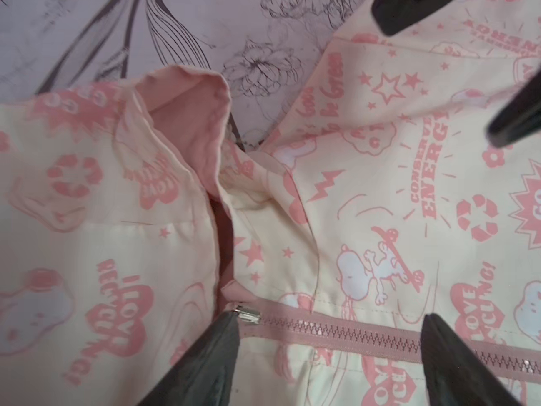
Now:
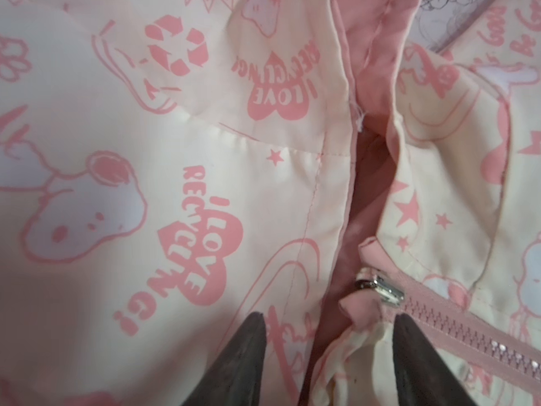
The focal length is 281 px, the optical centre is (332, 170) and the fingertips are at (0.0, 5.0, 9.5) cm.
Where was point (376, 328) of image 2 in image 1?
[246, 344]
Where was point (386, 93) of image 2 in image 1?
[215, 186]
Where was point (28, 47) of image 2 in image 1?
out of view
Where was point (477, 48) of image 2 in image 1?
[297, 121]
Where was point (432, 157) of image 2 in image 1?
[271, 211]
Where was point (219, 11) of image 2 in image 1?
[103, 138]
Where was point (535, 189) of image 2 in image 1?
[331, 219]
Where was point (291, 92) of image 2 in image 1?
[164, 182]
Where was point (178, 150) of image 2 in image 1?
[90, 252]
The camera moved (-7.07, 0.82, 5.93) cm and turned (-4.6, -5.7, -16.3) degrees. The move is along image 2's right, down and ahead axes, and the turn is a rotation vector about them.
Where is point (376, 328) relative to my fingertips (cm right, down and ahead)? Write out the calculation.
Match in image 1: (246, 344)
Lens distortion: small
Corrected for the turn = (246, 344) rotated by (4.6, 5.7, 16.3) degrees = (240, 285)
Shift in x = 240 - 376 = -136 px
Pixels from centre = 240 - 332 = -92 px
Depth = (focal length · move right - pixels from centre · move ahead) / shift = (281 · (-7.07) - (-92) · 5.93) / (-136) = (-1986.67 - (-545.56)) / (-136) = -1441.11 / (-136) = 10.6 cm
Right of the camera ≈ 1.7 cm
Down from the camera ≈ 5.6 cm
Offset = (right, down, depth) - fingertips = (1.7, 5.6, 10.6) - (0.0, 5.0, 9.5) = (1.7, 0.6, 1.1) cm
Between the fingers? maybe
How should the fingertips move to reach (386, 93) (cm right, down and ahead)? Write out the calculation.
Match in image 1: (215, 186)
Lens distortion: small
Corrected for the turn = (215, 186) rotated by (4.6, 5.7, 16.3) degrees = (249, 135)
Shift in x = 249 - 386 = -137 px
Pixels from centre = 249 - 332 = -83 px
Depth = (focal length · move right - pixels from centre · move ahead) / shift = (281 · (-7.07) - (-83) · 5.93) / (-137) = (-1986.67 - (-492.19)) / (-137) = -1494.48 / (-137) = 10.9 cm
Right of the camera ≈ 2.1 cm
Down from the camera ≈ -2.8 cm
Offset = (right, down, depth) - fingertips = (2.1, -2.8, 10.9) - (0.0, 5.0, 9.5) = (2.1, -7.8, 1.4) cm
Between the fingers? no
